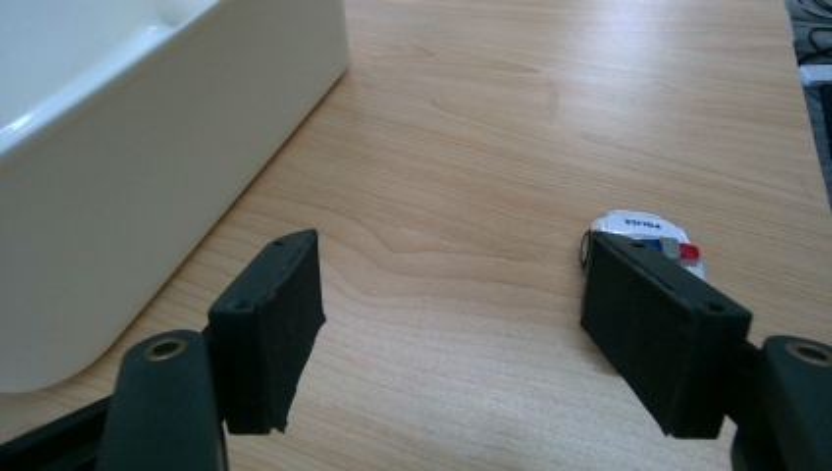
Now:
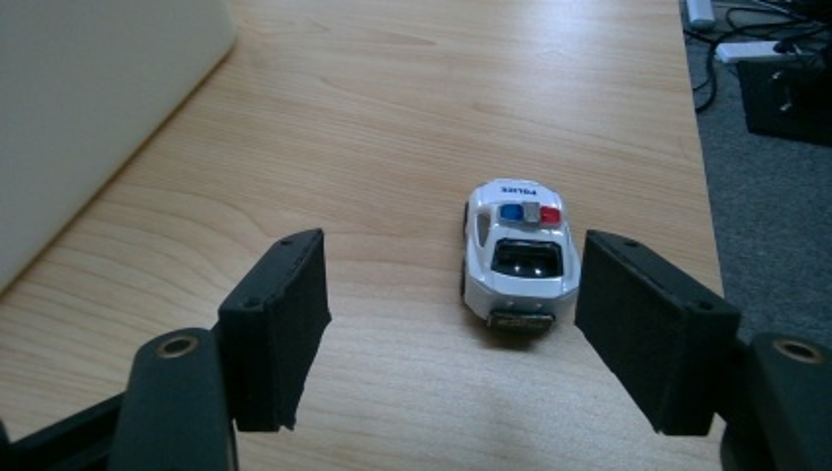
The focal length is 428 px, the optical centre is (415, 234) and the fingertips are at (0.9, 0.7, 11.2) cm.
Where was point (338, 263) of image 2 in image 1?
[460, 282]
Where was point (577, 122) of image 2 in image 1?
[689, 155]
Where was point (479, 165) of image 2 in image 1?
[592, 195]
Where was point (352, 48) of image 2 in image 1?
[458, 73]
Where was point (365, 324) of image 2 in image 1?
[490, 343]
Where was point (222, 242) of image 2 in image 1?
[349, 254]
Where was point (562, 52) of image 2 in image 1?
[667, 83]
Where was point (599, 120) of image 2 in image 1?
[712, 154]
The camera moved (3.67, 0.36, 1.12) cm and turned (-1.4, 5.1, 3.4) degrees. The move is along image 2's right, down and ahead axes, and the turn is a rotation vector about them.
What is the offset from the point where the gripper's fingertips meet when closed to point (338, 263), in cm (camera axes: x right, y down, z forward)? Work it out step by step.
In image 1: (460, 282)
Lens distortion: small
Corrected for the turn = (460, 282) rotated by (1.4, -5.1, -3.4) degrees = (424, 270)
Parallax in x = 424 − 338 = 86 px
Pixels from centre = 424 − 415 = 9 px
Depth = (focal length × move right − pixels from centre × move ahead) / parallax = (428 × 3.67 − 9 × 1.12) / 86 = (1570.76 − 10.08) / 86 = 1560.68 / 86 = 18.1 cm
Right of the camera = (x − centre x) × depth / focal length = (338 − 415) × 18.1 / 428 = -3.3 cm
Down from the camera = (y − centre y) × depth / focal length = (263 − 234) × 18.1 / 428 = 1.2 cm
From the fingertips = (right, down, depth) − fingertips = (-3.3, 1.2, 18.1) − (0.9, 0.7, 11.2) = (-4.2, 0.5, 6.9) cm
If I closed now, would that point be between the fingertips? no
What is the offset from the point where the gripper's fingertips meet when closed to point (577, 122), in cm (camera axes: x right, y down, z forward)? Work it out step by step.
In image 1: (689, 155)
Lens distortion: small
Corrected for the turn = (689, 155) rotated by (1.4, -5.1, -3.4) degrees = (634, 134)
Parallax in x = 634 − 577 = 57 px
Pixels from centre = 634 − 415 = 219 px
Depth = (focal length × move right − pixels from centre × move ahead) / parallax = (428 × 3.67 − 219 × 1.12) / 57 = (1570.76 − 245.28) / 57 = 1325.48 / 57 = 23.3 cm
Right of the camera = (x − centre x) × depth / focal length = (577 − 415) × 23.3 / 428 = 8.8 cm
Down from the camera = (y − centre y) × depth / focal length = (122 − 234) × 23.3 / 428 = -6.1 cm
From the fingertips = (right, down, depth) − fingertips = (8.8, -6.1, 23.3) − (0.9, 0.7, 11.2) = (7.9, -6.8, 12.1) cm
If I closed now, would that point be between the fingertips? no
